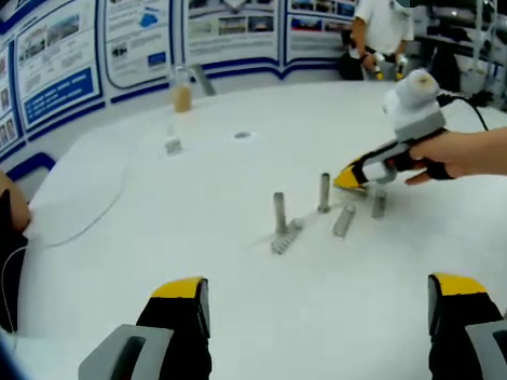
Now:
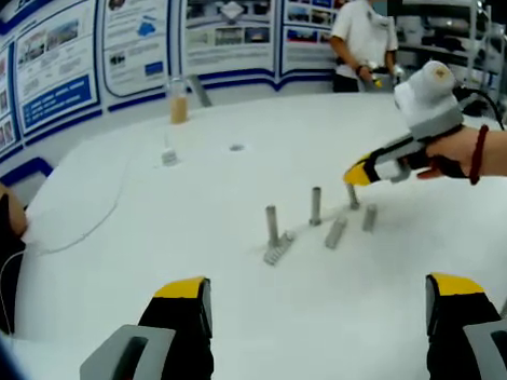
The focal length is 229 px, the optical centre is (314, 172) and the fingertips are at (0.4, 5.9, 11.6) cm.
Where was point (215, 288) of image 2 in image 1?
[212, 287]
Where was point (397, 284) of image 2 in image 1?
[405, 275]
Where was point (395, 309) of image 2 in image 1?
[399, 304]
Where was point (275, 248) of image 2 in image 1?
[283, 236]
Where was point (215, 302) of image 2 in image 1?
[214, 300]
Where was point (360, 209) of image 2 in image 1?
[369, 196]
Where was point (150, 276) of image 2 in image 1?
[152, 270]
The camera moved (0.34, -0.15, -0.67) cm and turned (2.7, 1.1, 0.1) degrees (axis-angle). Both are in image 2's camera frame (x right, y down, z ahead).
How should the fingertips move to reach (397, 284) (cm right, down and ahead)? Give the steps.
In image 1: (405, 275)
Lens distortion: too large to triangulate
Depth ≈ 23.0 cm
Right of the camera ≈ 9.6 cm
Down from the camera ≈ 13.0 cm
From the fingertips = (right, down, depth) - fingertips = (9.6, 13.0, 23.0) - (0.4, 5.9, 11.6) = (9.2, 7.1, 11.4) cm
Would closing now pinch that exact spot? no
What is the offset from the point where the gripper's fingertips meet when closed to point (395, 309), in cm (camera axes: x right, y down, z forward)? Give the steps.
In image 1: (399, 304)
Lens distortion: too large to triangulate
Depth ≈ 20.0 cm
Right of the camera ≈ 8.6 cm
Down from the camera ≈ 14.5 cm
From the fingertips = (right, down, depth) - fingertips = (8.6, 14.5, 20.0) - (0.4, 5.9, 11.6) = (8.2, 8.6, 8.4) cm
Would closing now pinch that exact spot? no
